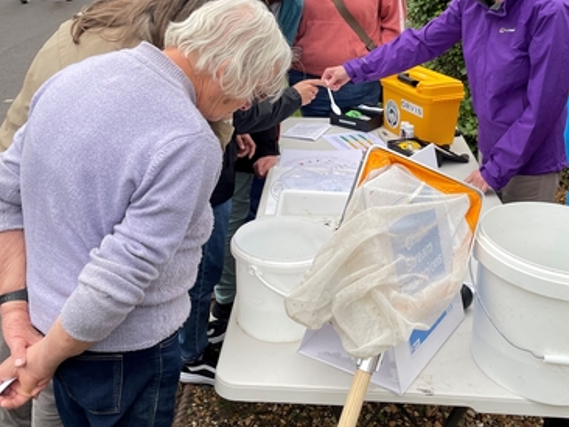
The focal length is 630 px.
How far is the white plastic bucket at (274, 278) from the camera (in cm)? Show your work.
Endpoints: (280, 216), (280, 342)
Real size ≈ 30.7 cm
Size in the image = 342 - 216 = 126 px
Distance = focal length × real size / size in the image = 630 × 30.7 / 126 = 153.5 cm
